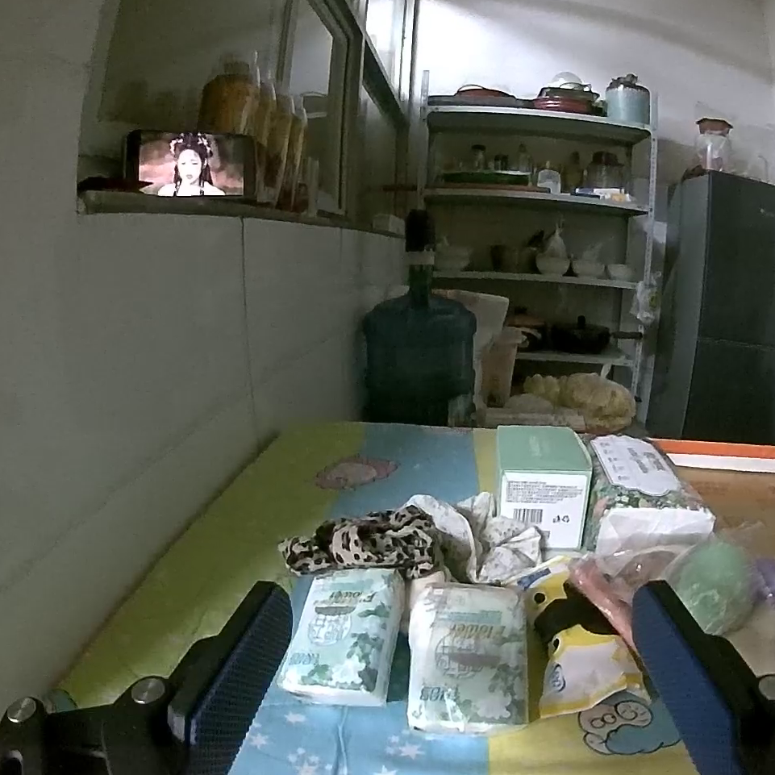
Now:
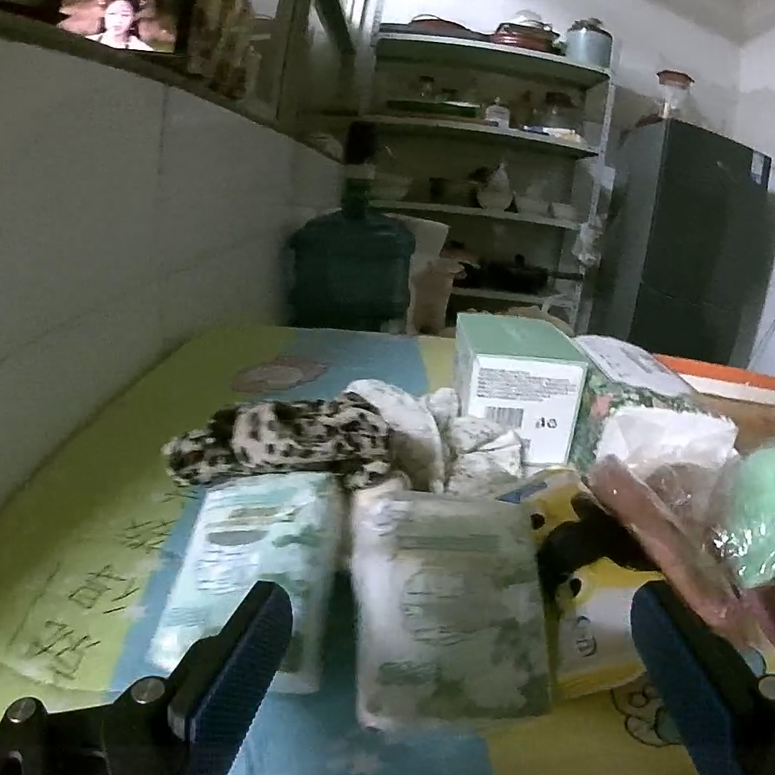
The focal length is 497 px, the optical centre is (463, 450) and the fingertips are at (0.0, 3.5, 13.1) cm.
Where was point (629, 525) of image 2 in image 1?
[596, 604]
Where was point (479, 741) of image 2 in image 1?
[483, 738]
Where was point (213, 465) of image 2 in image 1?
[317, 563]
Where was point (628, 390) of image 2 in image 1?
[621, 493]
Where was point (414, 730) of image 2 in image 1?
[440, 729]
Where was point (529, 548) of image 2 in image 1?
[520, 620]
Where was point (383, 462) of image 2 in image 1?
[429, 563]
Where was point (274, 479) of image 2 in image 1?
[358, 572]
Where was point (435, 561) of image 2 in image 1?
[459, 628]
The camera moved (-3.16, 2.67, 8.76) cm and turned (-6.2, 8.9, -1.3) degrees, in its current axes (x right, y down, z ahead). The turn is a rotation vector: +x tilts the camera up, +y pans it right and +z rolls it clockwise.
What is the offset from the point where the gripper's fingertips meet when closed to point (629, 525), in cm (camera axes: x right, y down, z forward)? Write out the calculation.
In image 1: (596, 604)
Lens distortion: small
Without the rotation = (596, 604) rotated by (6.2, -8.9, 1.3) degrees = (511, 545)
Parallax in x = 511 - 629 = -118 px
Pixels from centre = 511 - 463 = 48 px
Depth = (focal length · move right - pixels from centre · move ahead) / parallax = (497 · (-3.16) - 48 · 8.76) / (-118) = (-1570.52 - 420.48) / (-118) = -1991 / (-118) = 16.9 cm
Right of the camera ≈ 5.9 cm
Down from the camera ≈ 2.7 cm
Offset = (right, down, depth) - fingertips = (5.9, 2.7, 16.9) - (0.0, 3.5, 13.1) = (5.9, -0.8, 3.8) cm
Between the fingers? no
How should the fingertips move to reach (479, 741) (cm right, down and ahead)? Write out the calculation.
In image 1: (483, 738)
Lens distortion: noticeable, but triangulation still works here
Without the rotation = (483, 738) rotated by (6.2, -8.9, 1.3) degrees = (401, 671)
Parallax in x = 401 - 479 = -78 px
Pixels from centre = 401 - 463 = -62 px
Depth = (focal length · move right - pixels from centre · move ahead) / parallax = (497 · (-3.16) - (-62) · 8.76) / (-78) = (-1570.52 - (-543.12)) / (-78) = -1027.4 / (-78) = 13.2 cm
Right of the camera ≈ 0.5 cm
Down from the camera ≈ 8.8 cm
Offset = (right, down, depth) - fingertips = (0.5, 8.8, 13.2) - (0.0, 3.5, 13.1) = (0.5, 5.3, 0.1) cm
Between the fingers? no
